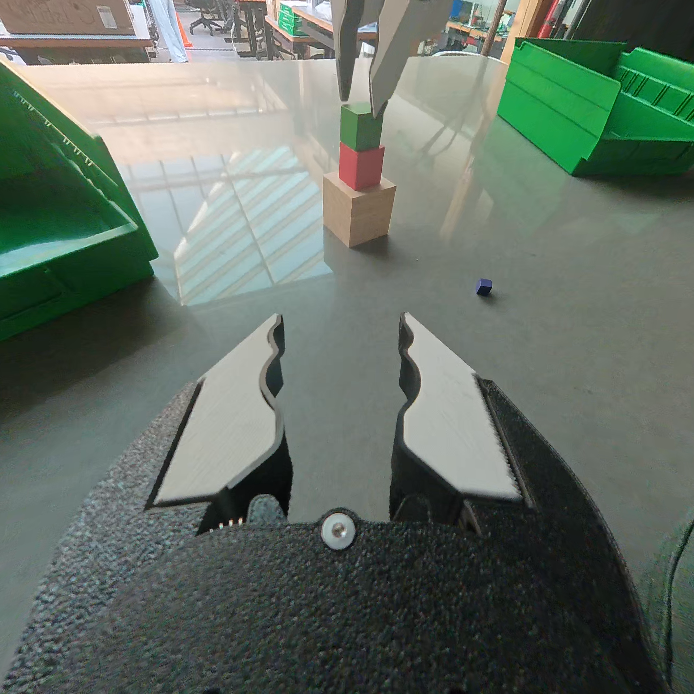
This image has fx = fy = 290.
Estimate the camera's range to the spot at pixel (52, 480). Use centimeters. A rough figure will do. 16 centimeters
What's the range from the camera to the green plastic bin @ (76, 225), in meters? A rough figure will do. 0.29 meters
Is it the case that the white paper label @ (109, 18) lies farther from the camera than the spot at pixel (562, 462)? yes
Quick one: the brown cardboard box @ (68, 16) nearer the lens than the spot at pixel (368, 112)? no
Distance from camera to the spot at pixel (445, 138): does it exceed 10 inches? yes
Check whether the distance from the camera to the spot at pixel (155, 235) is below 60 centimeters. yes
